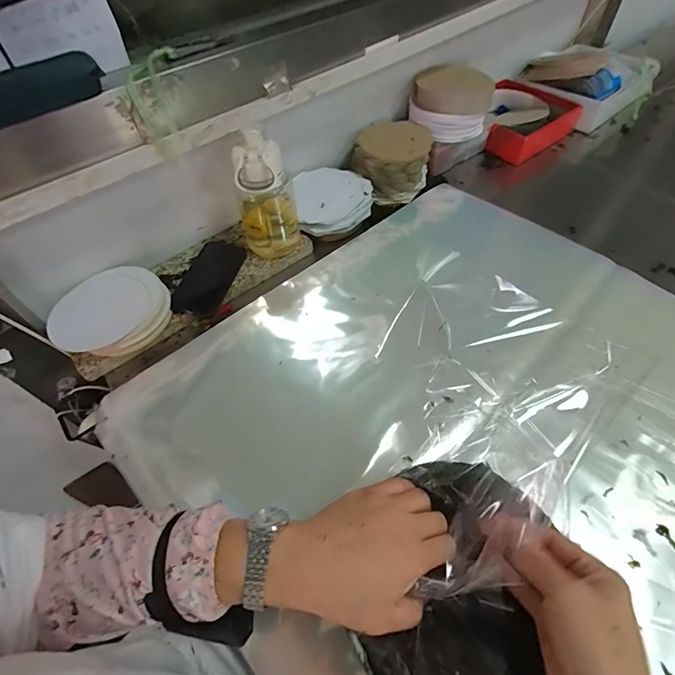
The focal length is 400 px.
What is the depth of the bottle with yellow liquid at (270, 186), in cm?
59.8
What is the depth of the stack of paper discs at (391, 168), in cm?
73.9
